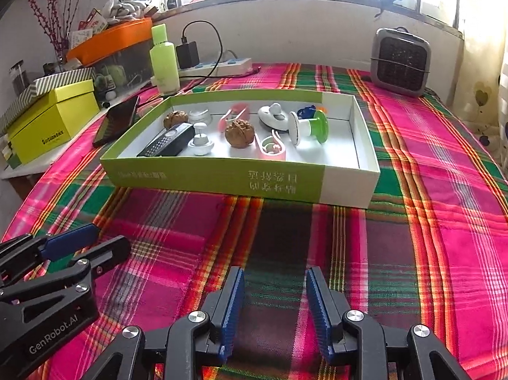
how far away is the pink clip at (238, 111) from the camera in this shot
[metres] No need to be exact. About 0.24 m
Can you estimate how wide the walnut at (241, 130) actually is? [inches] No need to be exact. About 1 in
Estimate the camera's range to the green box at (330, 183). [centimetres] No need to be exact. About 15 cm
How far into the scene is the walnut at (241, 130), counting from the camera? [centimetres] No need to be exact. About 20 cm
